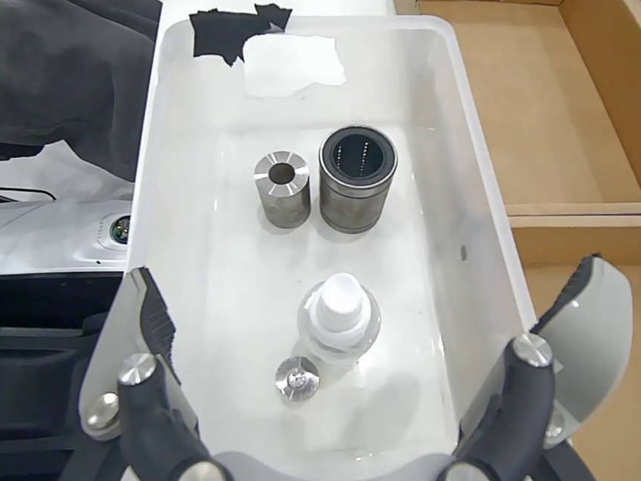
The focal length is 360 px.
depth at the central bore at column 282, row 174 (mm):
256
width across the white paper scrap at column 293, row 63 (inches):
1.7
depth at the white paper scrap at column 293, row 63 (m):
0.264
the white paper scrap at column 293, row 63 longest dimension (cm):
7.3
